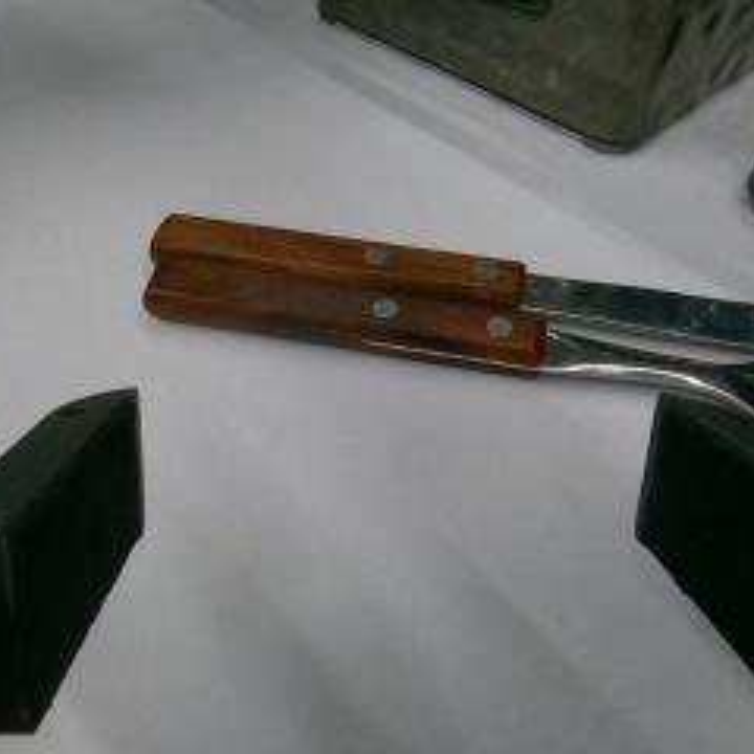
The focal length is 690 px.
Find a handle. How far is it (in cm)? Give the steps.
Pixel: (431, 274)
Edge pixels: (156, 236), (523, 284)
Span in pixels = √((523 - 156)² + (284 - 236)²) = 370 px
Real span ≈ 9.5 cm
Depth = focal length · real span / span in pixels = 690 · 9.5 / 370 = 17.7 cm
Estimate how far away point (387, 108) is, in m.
0.231
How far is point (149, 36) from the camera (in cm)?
28.0
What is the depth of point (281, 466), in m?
0.147
